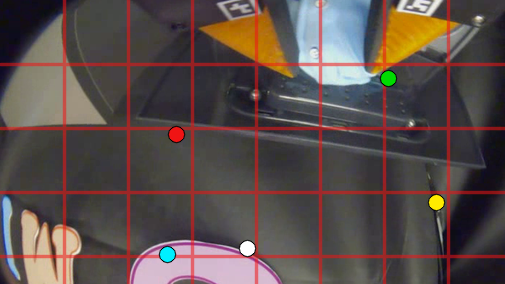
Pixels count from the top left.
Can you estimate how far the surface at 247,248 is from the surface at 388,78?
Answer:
Just about 34.1 cm.
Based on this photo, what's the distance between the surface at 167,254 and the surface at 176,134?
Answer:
I get 25.1 cm.
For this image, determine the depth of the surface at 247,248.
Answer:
35.1 cm from the camera.
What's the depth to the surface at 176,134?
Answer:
Maybe 45.8 cm.
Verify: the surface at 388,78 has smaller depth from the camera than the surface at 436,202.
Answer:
yes
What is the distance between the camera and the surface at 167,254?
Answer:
It's roughly 33.4 cm from the lens.
